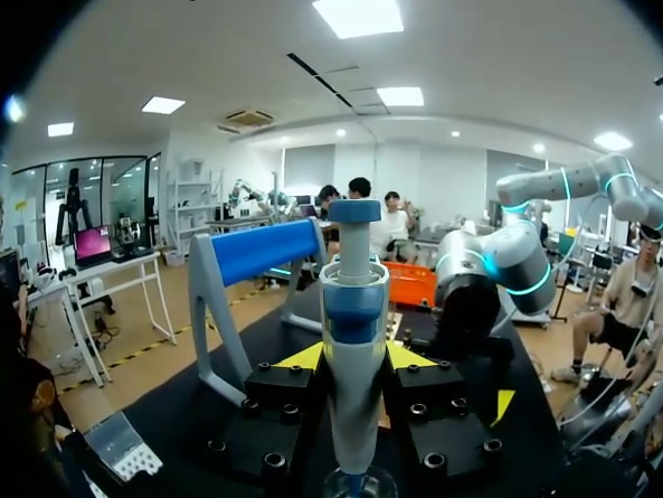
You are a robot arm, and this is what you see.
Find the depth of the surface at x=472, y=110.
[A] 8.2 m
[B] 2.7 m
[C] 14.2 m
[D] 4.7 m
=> B
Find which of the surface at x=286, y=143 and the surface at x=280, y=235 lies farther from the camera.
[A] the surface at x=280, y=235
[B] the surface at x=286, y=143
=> B
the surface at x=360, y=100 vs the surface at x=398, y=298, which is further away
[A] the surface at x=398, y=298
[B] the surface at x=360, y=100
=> B
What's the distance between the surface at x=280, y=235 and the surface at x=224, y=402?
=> 0.3 m
